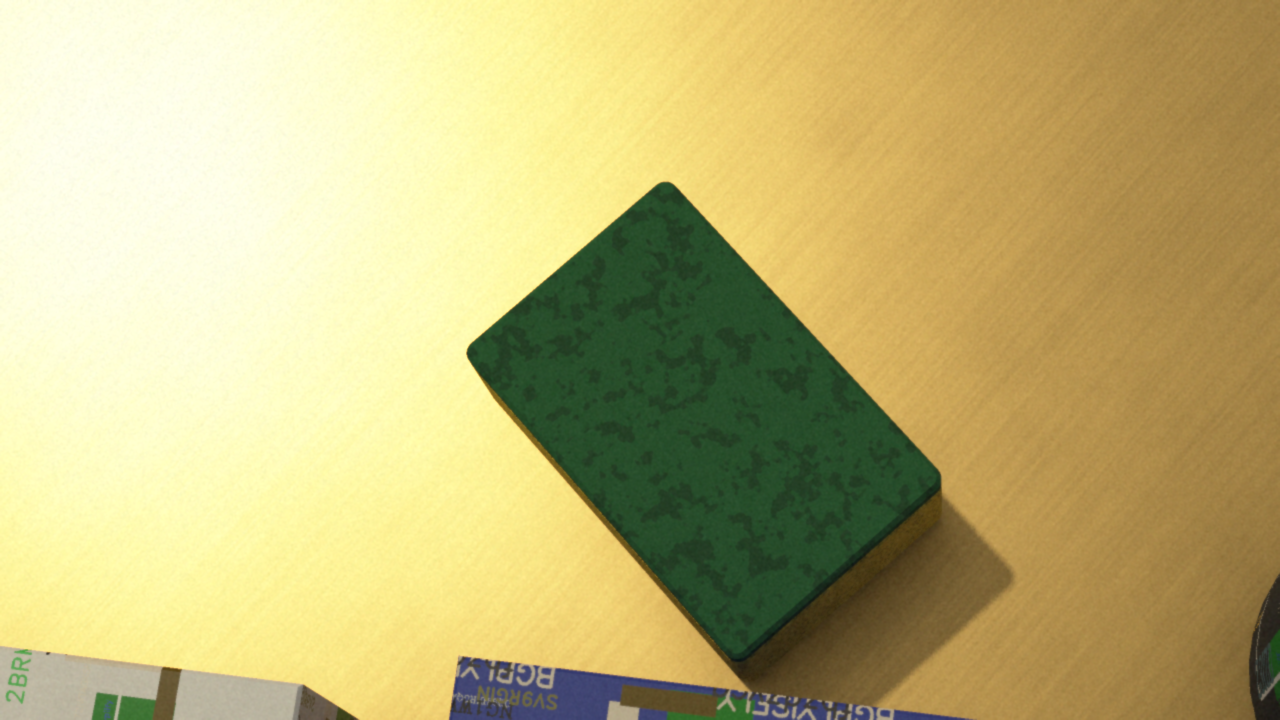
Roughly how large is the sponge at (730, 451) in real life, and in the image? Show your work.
Actual size ~ 9.3 cm
Endpoints: (565, 262), (854, 592)
Size in the image = sqrt((854 - 565)**2 + (592 - 262)**2) = 439 px
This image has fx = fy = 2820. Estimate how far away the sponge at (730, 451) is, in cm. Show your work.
Depth = focal length * actual size / size in the image = 2820 * 9.3 / 439 = 59.7 cm
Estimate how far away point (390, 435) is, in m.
0.629
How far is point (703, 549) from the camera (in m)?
0.577
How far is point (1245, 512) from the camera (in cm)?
60.4
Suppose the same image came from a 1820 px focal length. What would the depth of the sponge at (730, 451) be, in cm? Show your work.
Depth = focal length * actual size / size in the image = 1820 * 9.3 / 439 = 38.6 cm
